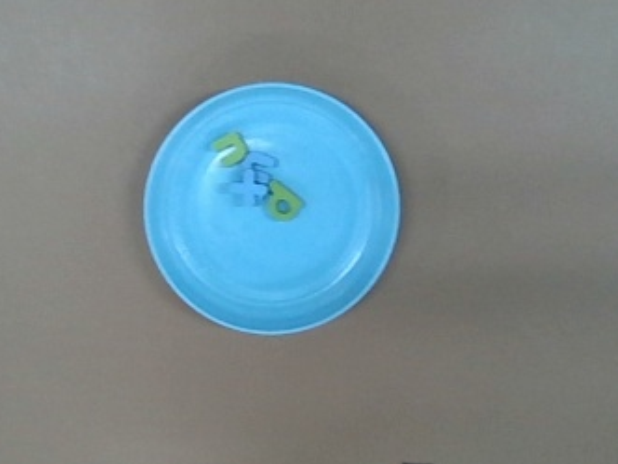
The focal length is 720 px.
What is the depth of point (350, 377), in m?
0.617
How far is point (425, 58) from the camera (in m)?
0.569
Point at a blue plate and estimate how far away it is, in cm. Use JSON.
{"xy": [272, 187], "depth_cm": 57.7}
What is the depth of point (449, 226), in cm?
59.2
